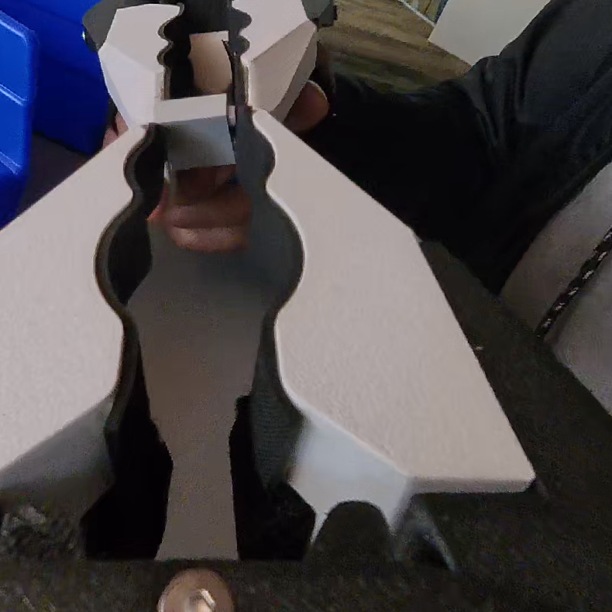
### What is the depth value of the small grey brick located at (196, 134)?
Roughly 13.7 cm

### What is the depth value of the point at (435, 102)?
Roughly 44.8 cm

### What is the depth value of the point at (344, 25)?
Roughly 413.3 cm

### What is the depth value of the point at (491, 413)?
Roughly 7.8 cm

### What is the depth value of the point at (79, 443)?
Roughly 6.9 cm

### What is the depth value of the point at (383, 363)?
Roughly 8.1 cm

